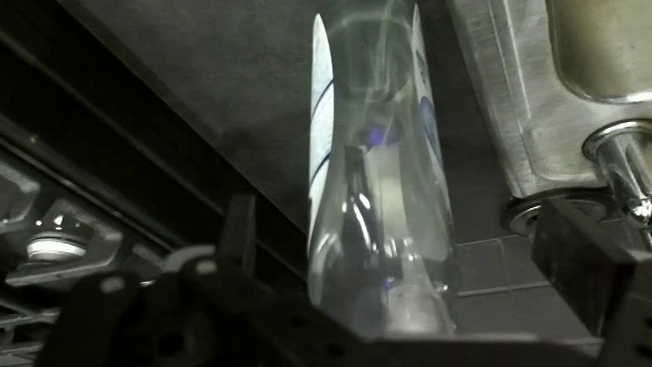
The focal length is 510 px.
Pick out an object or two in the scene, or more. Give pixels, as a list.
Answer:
- bottle (375,97)

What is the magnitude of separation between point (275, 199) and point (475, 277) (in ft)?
0.658

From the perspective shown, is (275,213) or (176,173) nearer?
(176,173)

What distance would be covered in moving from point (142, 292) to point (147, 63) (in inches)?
8.59

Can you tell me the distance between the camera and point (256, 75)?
302 millimetres

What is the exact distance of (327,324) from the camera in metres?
0.090

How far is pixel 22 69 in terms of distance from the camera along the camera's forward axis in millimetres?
229

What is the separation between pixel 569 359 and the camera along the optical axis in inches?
3.66

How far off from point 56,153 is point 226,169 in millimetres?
146

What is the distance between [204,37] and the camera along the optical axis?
10.88 inches

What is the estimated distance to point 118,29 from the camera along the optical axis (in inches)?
10.64

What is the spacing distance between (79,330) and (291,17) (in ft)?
0.687

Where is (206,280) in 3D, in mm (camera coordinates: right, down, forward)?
(-25, 20, 109)

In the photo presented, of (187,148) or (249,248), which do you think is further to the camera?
(187,148)

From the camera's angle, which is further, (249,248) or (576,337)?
(576,337)

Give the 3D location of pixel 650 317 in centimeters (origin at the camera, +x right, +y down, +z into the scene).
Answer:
(5.8, 2.4, 9.6)

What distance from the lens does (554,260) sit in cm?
15.3

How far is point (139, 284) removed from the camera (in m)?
0.107
